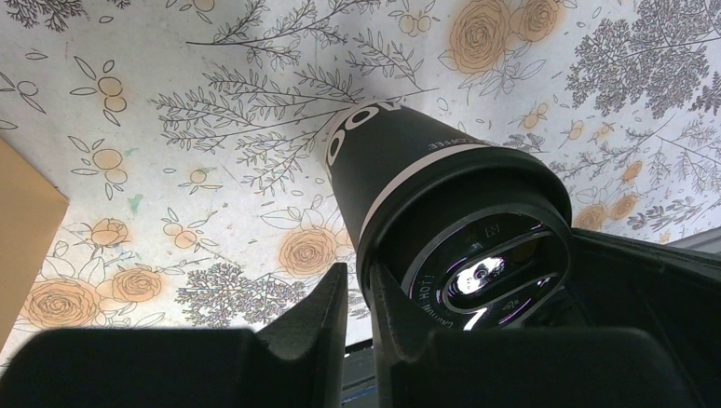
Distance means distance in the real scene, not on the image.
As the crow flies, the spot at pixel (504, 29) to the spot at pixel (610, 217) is 23.2 centimeters.
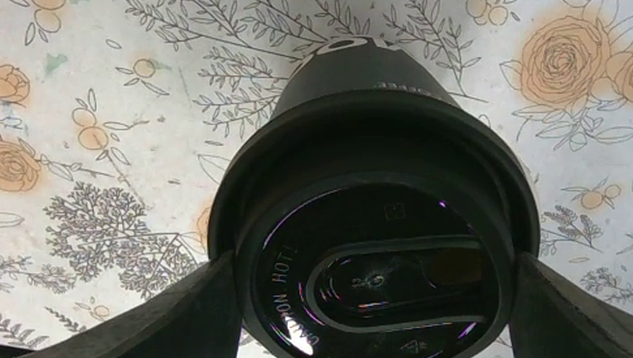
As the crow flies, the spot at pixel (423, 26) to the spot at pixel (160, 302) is 16.9 centimeters.
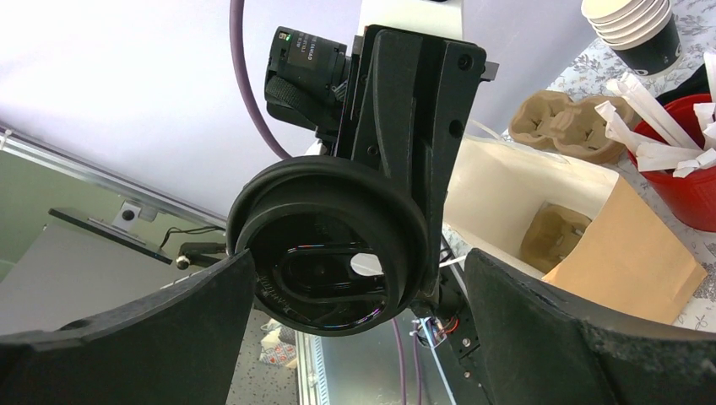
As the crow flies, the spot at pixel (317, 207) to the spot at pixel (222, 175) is 72.7 centimeters.
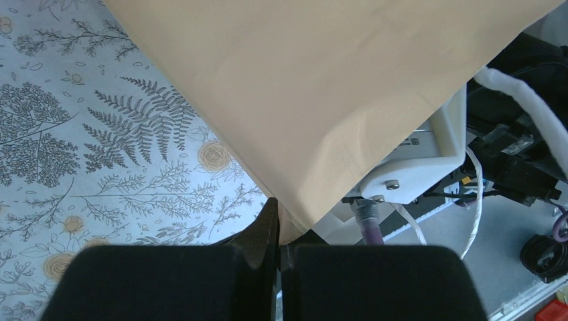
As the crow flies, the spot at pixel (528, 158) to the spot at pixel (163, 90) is 32.3 centimeters.
